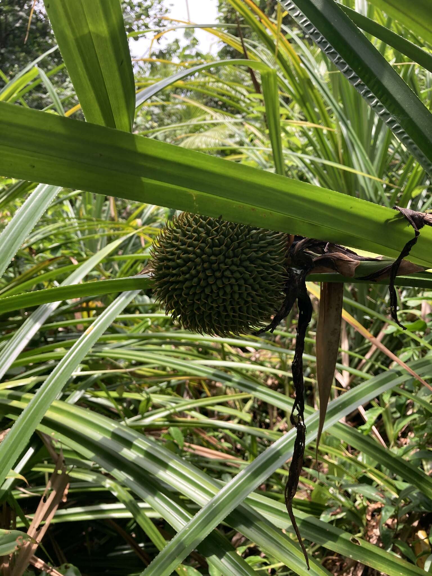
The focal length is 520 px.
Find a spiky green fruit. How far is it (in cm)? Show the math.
Pixel: (219, 274)
Opposite edges: (153, 259), (283, 288)
Size in pixels = sqrt((283 - 153)^2 + (288 - 259)^2) = 133 px
Physical size: about 14.0 cm
Depth = focal length * physical size / size in pixels = 520 * 14.0 / 133 = 54.7 cm
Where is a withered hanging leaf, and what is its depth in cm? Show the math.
Pixel: (327, 344)
Opposite edges: (317, 458), (332, 282)
Size in pixels = sqrt((332 - 317)^2 + (458 - 282)^2) = 177 px
Physical size: about 19.3 cm
Depth = focal length * physical size / size in pixels = 520 * 19.3 / 177 = 56.7 cm
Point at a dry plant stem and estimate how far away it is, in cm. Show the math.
Pixel: (297, 379)
Opposite edges: (304, 262), (308, 568)
Size in pixels = sqrt((308 - 304)^2 + (568 - 262)^2) = 306 px
Physical size: about 31.4 cm
Depth = focal length * physical size / size in pixels = 520 * 31.4 / 306 = 53.4 cm
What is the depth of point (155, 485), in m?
0.736
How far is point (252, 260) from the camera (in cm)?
53.6
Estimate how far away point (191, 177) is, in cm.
37.5
